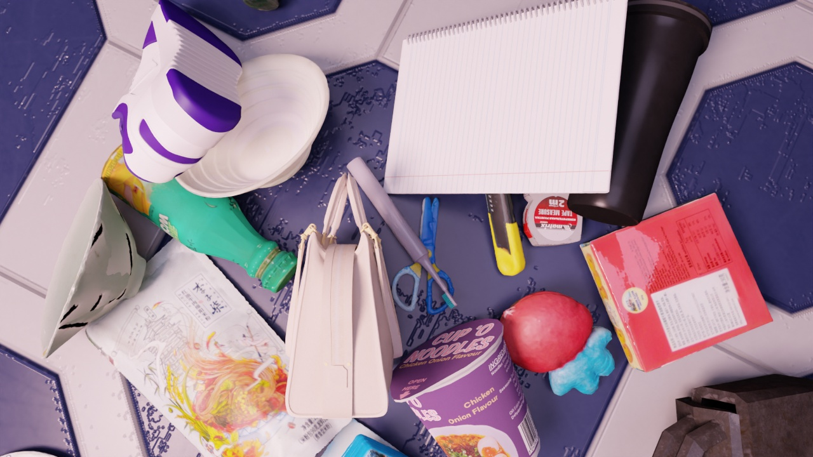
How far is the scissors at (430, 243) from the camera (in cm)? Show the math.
Edges: (423, 199), (443, 311)
Real size parallel to the image plane: about 12.2 cm
Size in the image = sqrt((443 - 423)^2 + (311 - 199)^2) = 114 px
Focal length: about 580 px
Distance from the camera = focal length * real size / size in the image = 580 * 12.2 / 114 = 62.1 cm
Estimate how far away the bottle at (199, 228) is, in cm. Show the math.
Edges: (103, 166), (295, 268)
Real size parallel to the image plane: about 22.2 cm
Size in the image = sqrt((295 - 103)^2 + (268 - 166)^2) = 217 px
Distance from the camera = focal length * real size / size in the image = 580 * 22.2 / 217 = 59.3 cm
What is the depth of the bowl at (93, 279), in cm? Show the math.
Edges: (105, 184), (43, 356)
Real size parallel to the image plane: about 17.9 cm
Size in the image = sqrt((105 - 43)^2 + (356 - 184)^2) = 183 px
Distance from the camera = focal length * real size / size in the image = 580 * 17.9 / 183 = 56.7 cm
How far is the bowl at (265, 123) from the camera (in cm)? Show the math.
Edges: (304, 57), (221, 197)
Real size parallel to the image plane: about 16.5 cm
Size in the image = sqrt((304 - 221)^2 + (197 - 57)^2) = 163 px
Distance from the camera = focal length * real size / size in the image = 580 * 16.5 / 163 = 58.7 cm
